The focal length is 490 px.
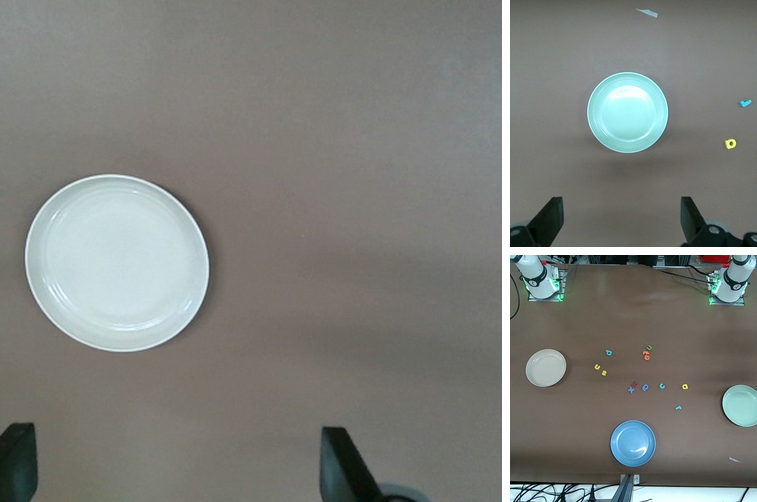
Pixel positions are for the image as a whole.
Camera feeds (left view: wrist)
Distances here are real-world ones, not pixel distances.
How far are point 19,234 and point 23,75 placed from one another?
6.65 inches

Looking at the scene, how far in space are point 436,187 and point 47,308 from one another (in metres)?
0.44

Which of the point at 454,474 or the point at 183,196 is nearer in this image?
the point at 183,196

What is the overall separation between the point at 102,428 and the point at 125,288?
0.638ft

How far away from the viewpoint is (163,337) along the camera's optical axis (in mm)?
541

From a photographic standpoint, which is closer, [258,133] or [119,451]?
[258,133]

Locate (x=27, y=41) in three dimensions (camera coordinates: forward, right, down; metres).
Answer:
(0.473, -0.226, -0.211)

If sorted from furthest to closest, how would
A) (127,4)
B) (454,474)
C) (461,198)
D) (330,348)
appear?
(454,474)
(330,348)
(461,198)
(127,4)

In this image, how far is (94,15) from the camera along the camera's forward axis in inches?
18.50

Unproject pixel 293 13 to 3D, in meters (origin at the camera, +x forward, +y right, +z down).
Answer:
(0.477, 0.041, -0.231)

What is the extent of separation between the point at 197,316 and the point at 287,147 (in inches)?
8.35

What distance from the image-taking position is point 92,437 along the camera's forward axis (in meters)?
0.59

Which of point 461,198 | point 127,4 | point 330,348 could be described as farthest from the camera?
point 330,348

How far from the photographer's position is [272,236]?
53.2 centimetres

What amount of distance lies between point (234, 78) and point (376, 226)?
21.6cm

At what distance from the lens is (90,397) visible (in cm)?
57.9

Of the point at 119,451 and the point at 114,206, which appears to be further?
the point at 119,451

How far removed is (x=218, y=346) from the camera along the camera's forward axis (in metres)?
0.56

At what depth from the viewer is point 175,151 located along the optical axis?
1.660ft

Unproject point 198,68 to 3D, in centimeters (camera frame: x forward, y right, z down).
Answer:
(48.6, -5.3, -18.3)

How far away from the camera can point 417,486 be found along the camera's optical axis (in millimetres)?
620

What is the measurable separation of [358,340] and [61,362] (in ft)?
1.16

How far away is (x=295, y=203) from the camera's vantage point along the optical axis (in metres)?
0.52
